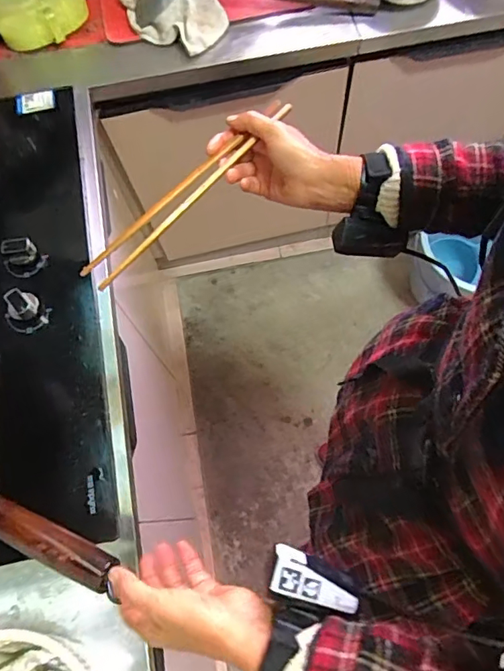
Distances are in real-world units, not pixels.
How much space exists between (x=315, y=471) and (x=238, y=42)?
0.982m

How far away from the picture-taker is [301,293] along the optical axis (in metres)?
1.439

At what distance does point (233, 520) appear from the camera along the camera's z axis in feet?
4.161

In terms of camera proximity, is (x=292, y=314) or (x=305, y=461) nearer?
(x=305, y=461)

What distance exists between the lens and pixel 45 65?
2.816ft

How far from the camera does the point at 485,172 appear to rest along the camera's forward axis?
0.439 metres

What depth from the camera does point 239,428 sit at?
133.3cm

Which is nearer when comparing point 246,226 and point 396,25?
point 396,25

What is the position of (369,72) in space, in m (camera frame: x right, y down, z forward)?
(0.246, -0.551, 1.021)

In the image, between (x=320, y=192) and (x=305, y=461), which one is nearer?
(x=320, y=192)

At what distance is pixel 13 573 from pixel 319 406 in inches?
33.93

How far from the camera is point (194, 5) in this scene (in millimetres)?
833

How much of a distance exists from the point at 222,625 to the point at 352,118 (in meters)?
1.088

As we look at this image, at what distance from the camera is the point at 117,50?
2.814 feet

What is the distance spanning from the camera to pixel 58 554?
0.445m

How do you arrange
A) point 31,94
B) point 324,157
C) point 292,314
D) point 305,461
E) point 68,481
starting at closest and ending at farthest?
point 324,157 → point 68,481 → point 31,94 → point 305,461 → point 292,314

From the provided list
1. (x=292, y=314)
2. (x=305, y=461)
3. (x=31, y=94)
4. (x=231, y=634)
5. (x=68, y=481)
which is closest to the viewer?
(x=231, y=634)

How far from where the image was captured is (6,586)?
2.090 ft

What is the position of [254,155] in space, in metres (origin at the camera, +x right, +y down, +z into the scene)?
(0.003, -0.184, 0.500)

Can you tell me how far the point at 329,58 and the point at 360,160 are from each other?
532mm

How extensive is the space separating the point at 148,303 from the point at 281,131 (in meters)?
0.998

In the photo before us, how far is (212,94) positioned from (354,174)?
0.556 meters

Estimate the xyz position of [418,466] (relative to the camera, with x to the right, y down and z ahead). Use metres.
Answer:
(0.141, 0.110, 0.423)
